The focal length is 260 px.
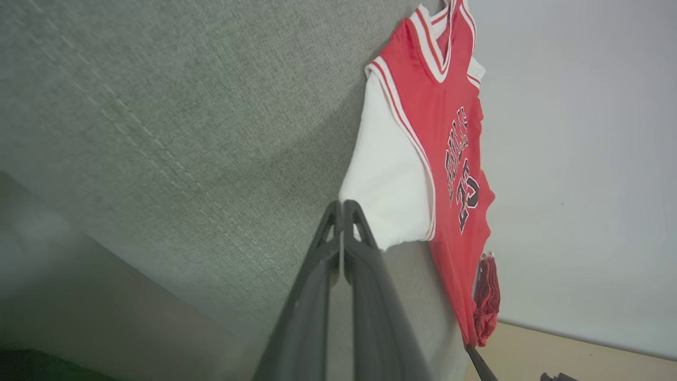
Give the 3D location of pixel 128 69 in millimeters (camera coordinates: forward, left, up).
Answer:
(98, 85, 53)

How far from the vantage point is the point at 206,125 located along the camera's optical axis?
122 millimetres

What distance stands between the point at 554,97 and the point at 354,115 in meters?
0.619

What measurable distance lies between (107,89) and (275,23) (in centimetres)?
9.1

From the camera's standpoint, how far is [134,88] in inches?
3.95

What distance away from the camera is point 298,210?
0.554 feet

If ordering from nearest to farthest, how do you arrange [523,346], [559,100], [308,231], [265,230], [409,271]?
[265,230], [308,231], [409,271], [559,100], [523,346]

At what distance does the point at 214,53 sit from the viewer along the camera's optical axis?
0.120 m

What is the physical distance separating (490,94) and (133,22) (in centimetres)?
69.9

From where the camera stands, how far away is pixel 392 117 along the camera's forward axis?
201 millimetres

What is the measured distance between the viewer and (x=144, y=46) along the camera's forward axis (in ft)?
0.332

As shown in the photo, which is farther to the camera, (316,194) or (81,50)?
(316,194)

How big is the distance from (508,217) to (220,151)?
960mm

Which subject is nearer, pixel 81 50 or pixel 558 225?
pixel 81 50

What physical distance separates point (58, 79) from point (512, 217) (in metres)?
1.019

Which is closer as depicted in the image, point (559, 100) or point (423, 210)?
point (423, 210)

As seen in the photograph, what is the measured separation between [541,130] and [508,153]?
93 millimetres

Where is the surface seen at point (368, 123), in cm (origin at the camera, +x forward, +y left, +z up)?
(18.6, -2.2, 5.7)

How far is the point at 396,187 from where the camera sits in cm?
20.9

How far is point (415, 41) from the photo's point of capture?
21.4 centimetres

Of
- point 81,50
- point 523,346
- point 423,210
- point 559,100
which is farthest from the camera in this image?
point 523,346

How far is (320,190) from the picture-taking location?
18.0 centimetres

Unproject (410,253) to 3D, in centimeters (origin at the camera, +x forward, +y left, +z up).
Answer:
(28.6, -8.0, -5.8)
